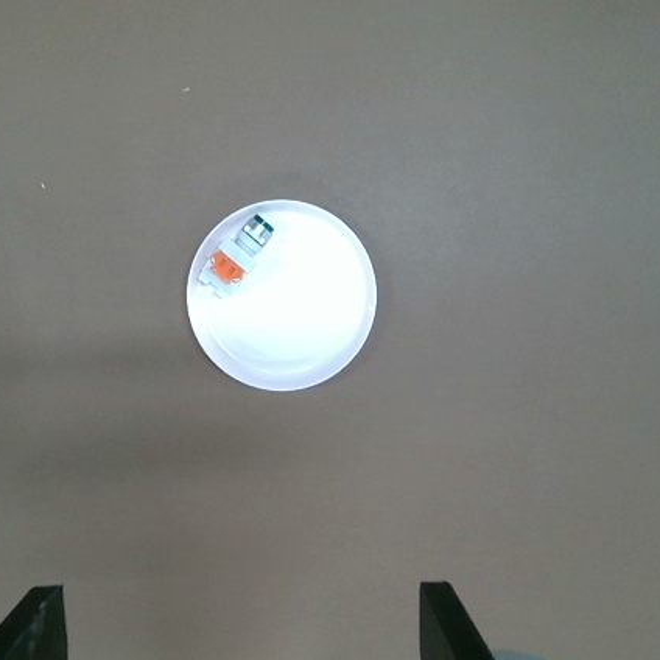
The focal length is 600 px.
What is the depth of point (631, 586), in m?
0.652
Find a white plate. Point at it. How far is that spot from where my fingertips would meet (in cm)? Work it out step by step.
Where the fingertips would meet: at (242, 595), depth ~ 16.4 cm
White plate: at (318, 333), depth ~ 60.2 cm
Forward = object depth - fingertip depth = 60.2 - 16.4 = 43.8 cm
Right of the fingertips ~ 4.7 cm
Down from the fingertips ~ -10.2 cm
Total distance = sqrt(forward**2 + right**2 + down**2) = sqrt(43.8**2 + 4.7**2 + (-10.2)**2) = 45.2 cm
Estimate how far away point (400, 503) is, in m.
0.637
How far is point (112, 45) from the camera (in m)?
0.560
